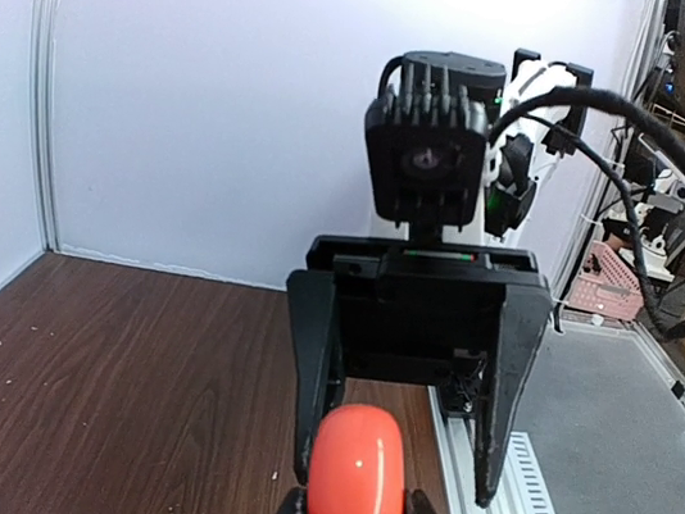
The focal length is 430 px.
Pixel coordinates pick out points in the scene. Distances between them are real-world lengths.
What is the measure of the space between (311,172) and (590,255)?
0.831m

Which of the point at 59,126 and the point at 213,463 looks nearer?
the point at 213,463

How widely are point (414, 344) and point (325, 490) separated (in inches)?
4.73

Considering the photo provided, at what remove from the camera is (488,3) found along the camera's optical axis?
22.53 inches

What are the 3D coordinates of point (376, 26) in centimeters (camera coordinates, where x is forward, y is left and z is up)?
(60.0, -5.0, 35.5)

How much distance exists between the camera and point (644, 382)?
628 mm

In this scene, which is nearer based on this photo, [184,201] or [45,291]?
[45,291]

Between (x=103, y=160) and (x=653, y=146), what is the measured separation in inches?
37.41

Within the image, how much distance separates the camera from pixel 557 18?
0.569m

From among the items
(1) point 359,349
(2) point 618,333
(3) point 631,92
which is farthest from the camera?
(2) point 618,333

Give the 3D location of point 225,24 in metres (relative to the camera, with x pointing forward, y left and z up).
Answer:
(0.603, 0.185, 0.368)

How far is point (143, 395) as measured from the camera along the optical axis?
1.510ft

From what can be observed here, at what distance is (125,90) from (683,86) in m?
0.859

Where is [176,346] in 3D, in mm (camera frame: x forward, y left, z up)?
(551, 227, -120)

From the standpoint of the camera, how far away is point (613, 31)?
0.564 m

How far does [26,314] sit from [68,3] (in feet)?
1.765

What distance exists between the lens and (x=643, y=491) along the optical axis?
408 mm

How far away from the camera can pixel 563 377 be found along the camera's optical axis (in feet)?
2.026

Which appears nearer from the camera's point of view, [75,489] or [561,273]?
[75,489]

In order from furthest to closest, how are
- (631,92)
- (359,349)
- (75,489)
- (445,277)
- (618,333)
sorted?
1. (618,333)
2. (631,92)
3. (75,489)
4. (359,349)
5. (445,277)

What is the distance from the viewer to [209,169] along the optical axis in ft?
2.301

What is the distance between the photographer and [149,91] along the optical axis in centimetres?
64.6

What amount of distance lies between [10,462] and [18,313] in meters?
0.289
